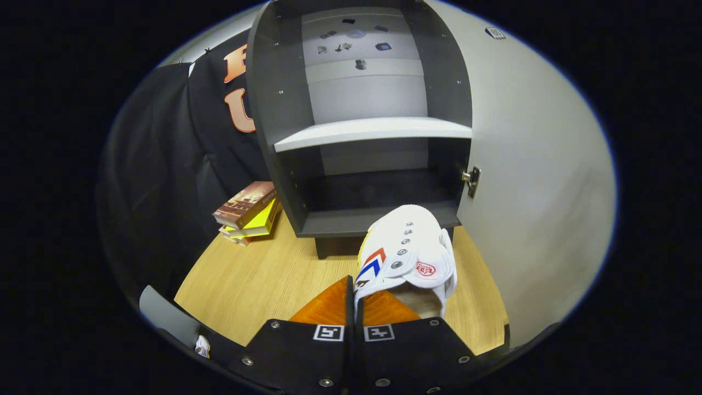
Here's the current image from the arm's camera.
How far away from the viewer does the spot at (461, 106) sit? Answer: That's 24.3 centimetres.
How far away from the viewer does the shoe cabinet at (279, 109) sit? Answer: That's 24.5 centimetres.
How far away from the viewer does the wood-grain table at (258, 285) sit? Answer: That's 32.2 centimetres.
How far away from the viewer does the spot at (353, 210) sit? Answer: That's 36.7 centimetres.
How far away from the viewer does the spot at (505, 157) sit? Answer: That's 15.5 centimetres.
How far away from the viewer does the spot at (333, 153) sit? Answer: That's 49.6 centimetres.
